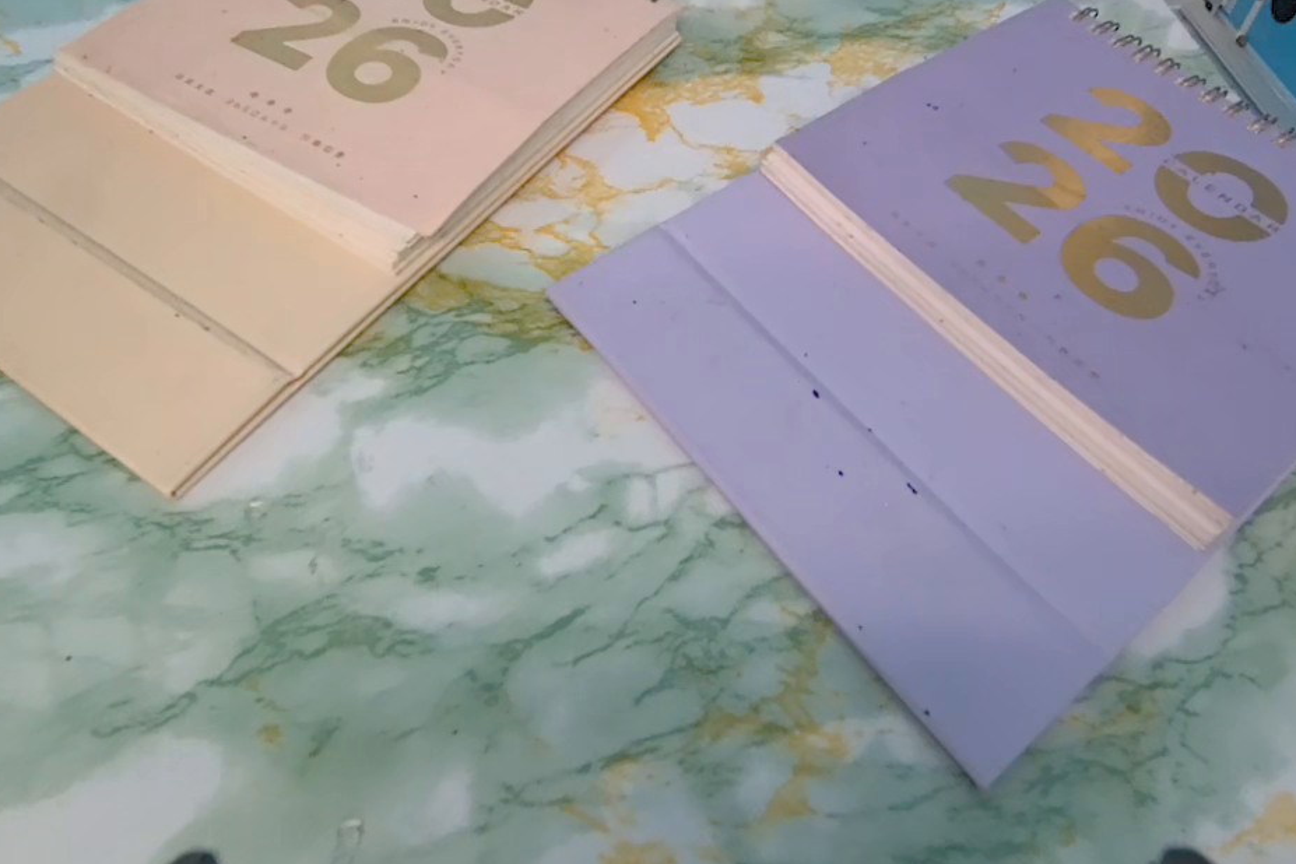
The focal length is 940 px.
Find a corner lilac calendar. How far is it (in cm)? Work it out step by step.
Pixel: (1085, 280)
Edges: (857, 99), (1238, 522)
Apparent size = √((1238 − 857)² + (522 − 99)²) = 569 px
Actual size ≈ 15.4 cm
Depth = focal length × actual size / apparent size = 940 × 15.4 / 569 = 25.4 cm
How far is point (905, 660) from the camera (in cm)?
19.4
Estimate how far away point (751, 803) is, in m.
0.18
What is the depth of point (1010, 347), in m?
0.24
